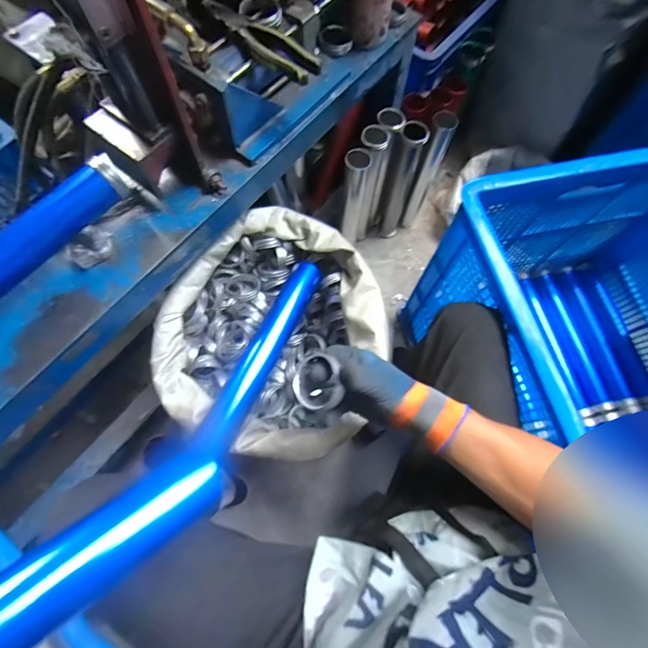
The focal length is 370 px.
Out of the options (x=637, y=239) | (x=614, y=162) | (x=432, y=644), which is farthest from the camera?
(x=637, y=239)

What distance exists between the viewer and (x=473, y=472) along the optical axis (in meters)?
0.396

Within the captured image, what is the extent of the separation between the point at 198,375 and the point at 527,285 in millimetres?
812

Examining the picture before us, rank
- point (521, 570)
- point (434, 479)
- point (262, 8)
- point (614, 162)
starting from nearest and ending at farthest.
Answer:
point (521, 570) < point (434, 479) < point (262, 8) < point (614, 162)

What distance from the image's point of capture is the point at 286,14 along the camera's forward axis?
53.7 cm

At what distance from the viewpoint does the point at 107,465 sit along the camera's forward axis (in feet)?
2.485

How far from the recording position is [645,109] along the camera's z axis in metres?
0.811

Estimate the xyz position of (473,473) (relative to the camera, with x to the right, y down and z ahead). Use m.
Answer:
(0.159, 0.159, 0.397)

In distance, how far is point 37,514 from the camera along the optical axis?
0.688 m

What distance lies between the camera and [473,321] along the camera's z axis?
0.525m

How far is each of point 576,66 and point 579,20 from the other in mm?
95

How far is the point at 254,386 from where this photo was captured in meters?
0.560

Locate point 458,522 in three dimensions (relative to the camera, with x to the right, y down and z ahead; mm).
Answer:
(158, 234, 439)

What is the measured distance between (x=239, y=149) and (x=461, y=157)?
82.8cm

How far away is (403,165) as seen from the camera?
0.870 meters

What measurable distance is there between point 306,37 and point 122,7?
31.4 cm

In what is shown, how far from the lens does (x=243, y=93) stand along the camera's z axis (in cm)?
50.6

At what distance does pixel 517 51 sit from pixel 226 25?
0.838m

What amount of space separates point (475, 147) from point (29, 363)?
1.321 meters

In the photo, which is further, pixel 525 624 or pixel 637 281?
pixel 637 281

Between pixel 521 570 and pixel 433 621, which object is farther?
pixel 521 570

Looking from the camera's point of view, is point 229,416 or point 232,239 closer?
point 229,416

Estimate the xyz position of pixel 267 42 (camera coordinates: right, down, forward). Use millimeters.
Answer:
(-76, -382, 507)
